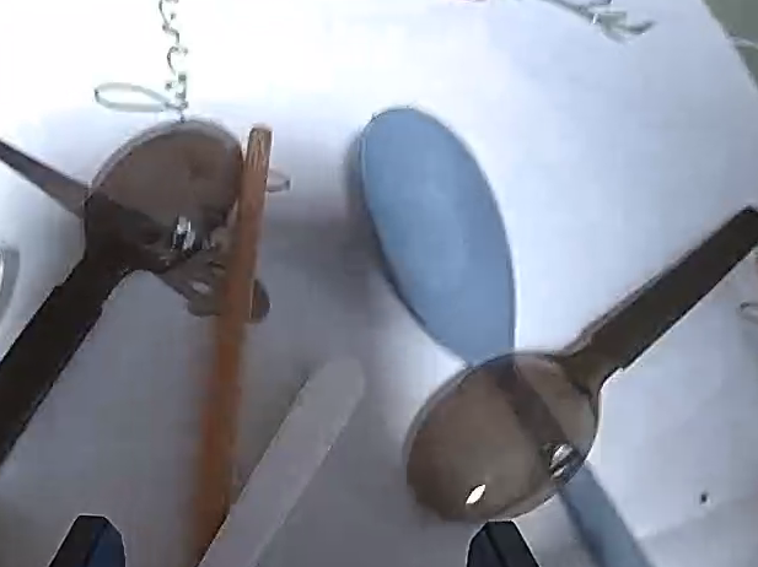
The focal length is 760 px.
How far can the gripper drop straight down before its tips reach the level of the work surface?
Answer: 1.6 centimetres
